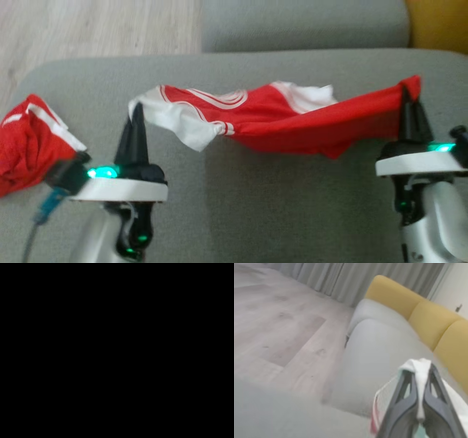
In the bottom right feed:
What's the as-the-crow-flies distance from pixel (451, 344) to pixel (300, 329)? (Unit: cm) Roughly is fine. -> 114cm
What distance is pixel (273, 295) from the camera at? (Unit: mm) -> 2420mm
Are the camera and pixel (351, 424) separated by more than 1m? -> no
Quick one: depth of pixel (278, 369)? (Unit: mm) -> 1247mm
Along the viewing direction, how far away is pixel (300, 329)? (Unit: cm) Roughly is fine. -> 187cm
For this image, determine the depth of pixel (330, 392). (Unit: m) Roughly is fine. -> 1.22m
